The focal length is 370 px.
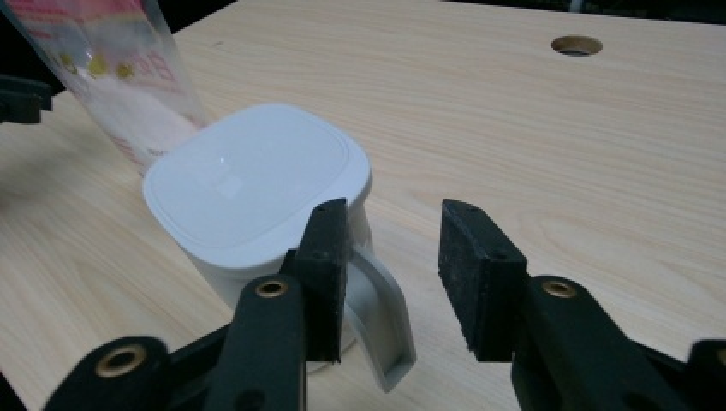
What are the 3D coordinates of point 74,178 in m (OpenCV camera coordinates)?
(-0.274, -0.025, 0.351)

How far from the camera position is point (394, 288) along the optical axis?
5.31 inches

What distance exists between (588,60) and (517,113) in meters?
0.12

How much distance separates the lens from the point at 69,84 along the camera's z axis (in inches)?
9.24

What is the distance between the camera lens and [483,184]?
0.913ft

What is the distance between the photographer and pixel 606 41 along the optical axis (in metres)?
0.39

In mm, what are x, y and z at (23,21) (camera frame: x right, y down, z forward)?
(-194, -105, 212)

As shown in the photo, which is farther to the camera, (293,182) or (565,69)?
(565,69)

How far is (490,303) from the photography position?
0.246 feet

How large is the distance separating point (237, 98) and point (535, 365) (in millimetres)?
412

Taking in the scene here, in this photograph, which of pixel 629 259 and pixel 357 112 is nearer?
pixel 629 259

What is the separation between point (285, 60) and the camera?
1.512 ft

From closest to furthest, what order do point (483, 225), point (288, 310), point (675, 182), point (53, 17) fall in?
point (288, 310) → point (483, 225) → point (53, 17) → point (675, 182)

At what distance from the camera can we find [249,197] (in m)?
0.14

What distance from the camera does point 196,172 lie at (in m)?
0.15

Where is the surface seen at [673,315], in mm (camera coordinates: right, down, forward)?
(166, 59, 197)

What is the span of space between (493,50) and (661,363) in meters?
0.41

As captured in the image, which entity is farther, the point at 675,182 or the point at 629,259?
the point at 675,182

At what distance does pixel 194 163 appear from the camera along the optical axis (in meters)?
0.15

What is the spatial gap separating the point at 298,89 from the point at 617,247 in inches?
12.85

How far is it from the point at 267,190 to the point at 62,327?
0.21m

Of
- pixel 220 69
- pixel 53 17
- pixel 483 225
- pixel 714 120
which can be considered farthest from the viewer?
pixel 220 69

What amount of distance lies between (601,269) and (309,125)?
19.0cm
